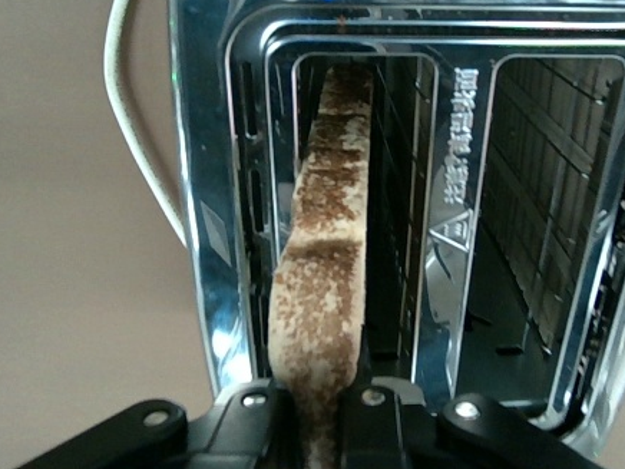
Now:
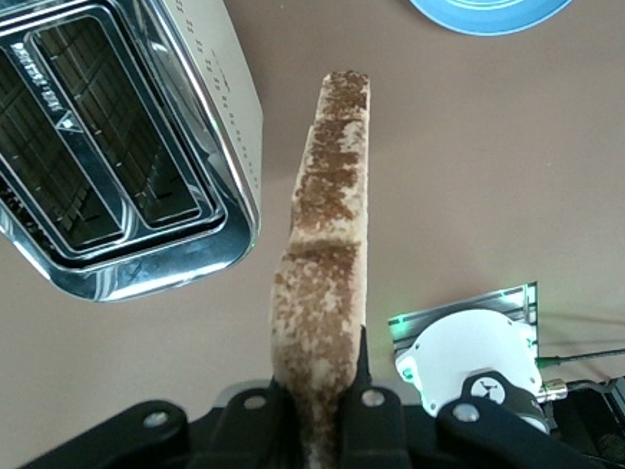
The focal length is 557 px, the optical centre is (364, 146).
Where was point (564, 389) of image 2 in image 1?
out of view
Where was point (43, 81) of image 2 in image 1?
[466, 147]
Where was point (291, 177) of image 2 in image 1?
hidden
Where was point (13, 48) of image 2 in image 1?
[458, 73]
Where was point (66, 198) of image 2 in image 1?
hidden
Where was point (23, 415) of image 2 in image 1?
out of view
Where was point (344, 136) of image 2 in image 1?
moved
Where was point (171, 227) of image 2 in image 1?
hidden
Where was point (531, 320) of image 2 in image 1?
out of view
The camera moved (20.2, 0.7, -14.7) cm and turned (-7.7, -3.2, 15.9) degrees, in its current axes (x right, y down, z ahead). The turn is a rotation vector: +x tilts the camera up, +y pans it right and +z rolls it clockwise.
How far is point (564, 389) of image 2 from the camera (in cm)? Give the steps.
Match in image 1: out of view, so can't triangulate
Depth ~ 81.7 cm
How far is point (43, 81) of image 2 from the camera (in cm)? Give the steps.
Match in image 1: (466, 147)
Lens distortion: small
Without the rotation = (466, 147) rotated by (7.7, 3.2, -15.9) degrees = (485, 39)
Parallax in x = 485 - 43 = 442 px
Pixels from centre = 485 - 364 = 121 px
Depth = (focal length * move right - pixels from centre * move ahead) / parallax = (557 * 20.2 - 121 * (-14.7)) / 442 = (11251.4 - (-1778.7)) / 442 = 13030.1 / 442 = 29.5 cm
